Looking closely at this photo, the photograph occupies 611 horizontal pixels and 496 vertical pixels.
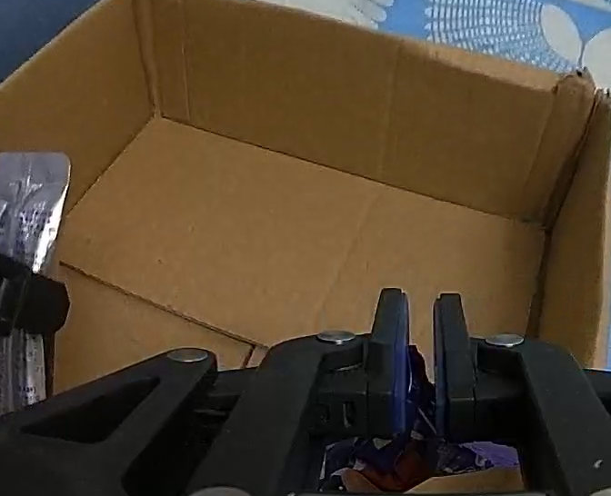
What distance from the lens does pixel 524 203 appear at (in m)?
0.372

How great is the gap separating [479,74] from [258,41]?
0.411 feet

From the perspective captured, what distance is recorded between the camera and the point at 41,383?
0.220 meters

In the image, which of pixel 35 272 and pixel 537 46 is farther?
pixel 537 46

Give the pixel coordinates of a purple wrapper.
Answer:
[403,462]

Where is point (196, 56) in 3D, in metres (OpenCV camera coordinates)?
(-0.067, -0.112, 0.392)

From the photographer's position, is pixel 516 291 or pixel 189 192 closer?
pixel 516 291

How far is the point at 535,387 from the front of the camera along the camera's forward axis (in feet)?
0.275

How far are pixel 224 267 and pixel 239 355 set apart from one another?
54mm

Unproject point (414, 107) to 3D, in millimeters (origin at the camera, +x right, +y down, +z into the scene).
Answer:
(58, -75, 357)

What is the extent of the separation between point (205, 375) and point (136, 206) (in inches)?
12.28

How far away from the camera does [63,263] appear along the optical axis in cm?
36.1

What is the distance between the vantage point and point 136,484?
0.070 metres

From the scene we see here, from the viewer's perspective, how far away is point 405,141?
0.376 m

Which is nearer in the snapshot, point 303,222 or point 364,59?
point 364,59

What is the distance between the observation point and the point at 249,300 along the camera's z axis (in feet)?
1.149

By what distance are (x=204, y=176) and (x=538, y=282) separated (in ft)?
0.668

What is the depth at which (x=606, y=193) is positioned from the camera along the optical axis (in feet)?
0.854
